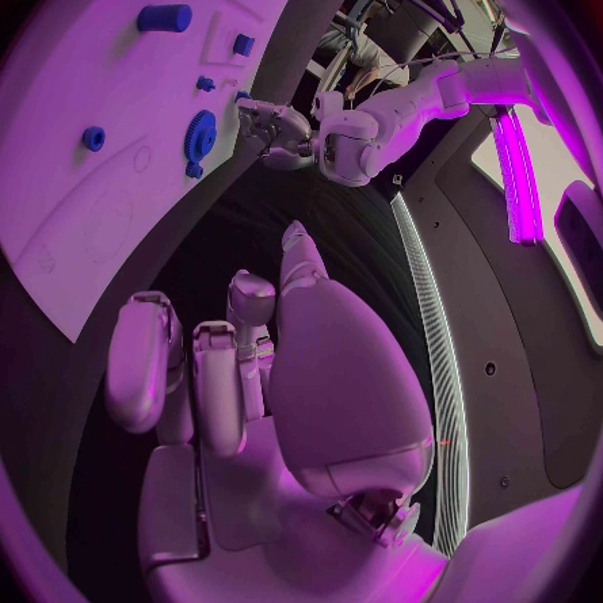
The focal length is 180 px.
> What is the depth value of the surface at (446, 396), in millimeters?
Roughly 1044 millimeters
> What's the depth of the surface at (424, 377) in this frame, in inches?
Roughly 46.7 inches
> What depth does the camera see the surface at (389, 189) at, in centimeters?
Roughly 246.0 centimeters
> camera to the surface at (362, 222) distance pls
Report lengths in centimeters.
Roughly 157.2 centimeters
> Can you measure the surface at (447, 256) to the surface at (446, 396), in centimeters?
Roughly 107.8 centimeters
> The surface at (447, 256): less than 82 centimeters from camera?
No
